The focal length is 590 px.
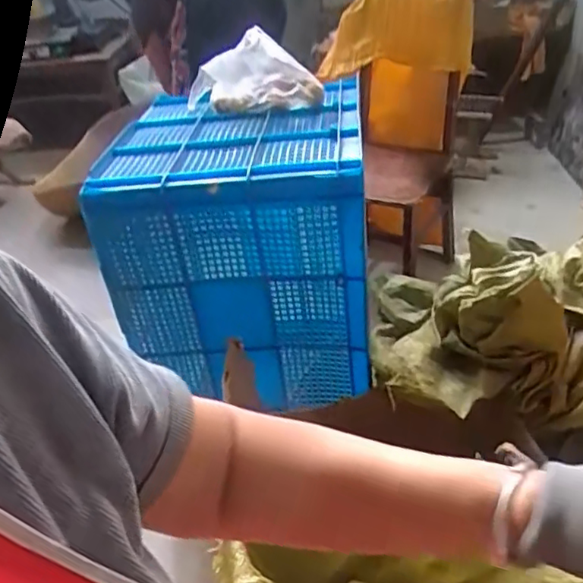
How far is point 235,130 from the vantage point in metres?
1.140

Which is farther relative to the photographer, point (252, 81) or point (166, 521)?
point (252, 81)

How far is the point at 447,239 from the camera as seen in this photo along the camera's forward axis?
1.874 meters

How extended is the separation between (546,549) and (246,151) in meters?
0.884

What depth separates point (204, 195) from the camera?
3.220 feet

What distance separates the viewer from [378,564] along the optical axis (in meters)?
0.970

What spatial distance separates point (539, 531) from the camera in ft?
1.022

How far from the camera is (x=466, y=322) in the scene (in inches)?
43.60

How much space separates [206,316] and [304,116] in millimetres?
424

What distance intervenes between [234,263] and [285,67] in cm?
44.2

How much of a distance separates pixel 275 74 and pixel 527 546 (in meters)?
1.036

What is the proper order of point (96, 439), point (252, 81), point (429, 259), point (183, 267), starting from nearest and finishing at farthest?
point (96, 439) < point (183, 267) < point (252, 81) < point (429, 259)

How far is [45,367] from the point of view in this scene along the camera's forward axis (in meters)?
0.254

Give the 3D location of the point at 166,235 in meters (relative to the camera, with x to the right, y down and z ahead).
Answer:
(-0.218, -0.097, 1.027)

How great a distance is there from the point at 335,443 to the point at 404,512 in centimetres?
6.2

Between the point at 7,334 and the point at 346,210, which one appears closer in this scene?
the point at 7,334

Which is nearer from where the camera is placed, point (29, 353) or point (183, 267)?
point (29, 353)

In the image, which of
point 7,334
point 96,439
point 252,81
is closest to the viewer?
point 7,334

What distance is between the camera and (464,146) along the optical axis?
2.617 m

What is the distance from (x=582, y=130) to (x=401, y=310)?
57.23 inches

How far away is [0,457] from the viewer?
22.6 cm

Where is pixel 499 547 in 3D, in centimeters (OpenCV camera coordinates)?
(11.6, 14.3, 32.9)

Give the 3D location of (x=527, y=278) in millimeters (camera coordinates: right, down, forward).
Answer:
(385, -22, 963)
